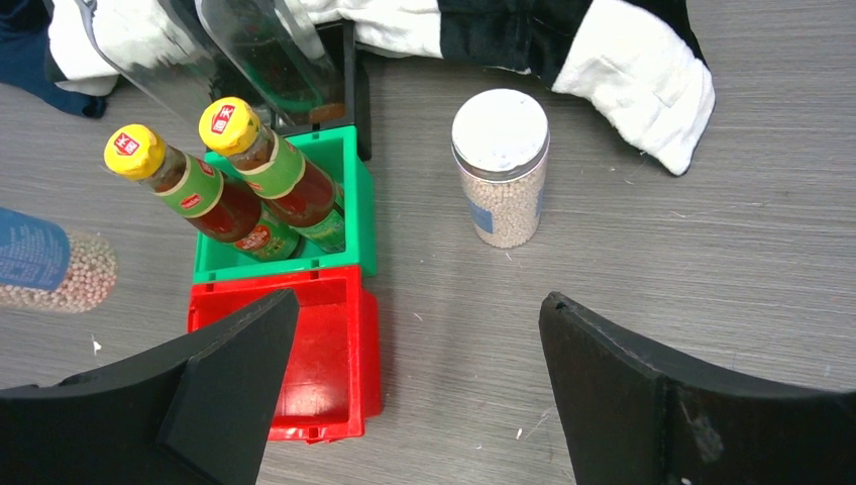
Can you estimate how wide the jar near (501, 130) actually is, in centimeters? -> 5.2 cm.
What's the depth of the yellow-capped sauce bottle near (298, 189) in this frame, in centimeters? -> 29.8 cm.
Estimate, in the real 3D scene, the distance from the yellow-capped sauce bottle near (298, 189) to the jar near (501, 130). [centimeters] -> 14.1 cm.
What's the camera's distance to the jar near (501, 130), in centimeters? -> 25.5 cm.
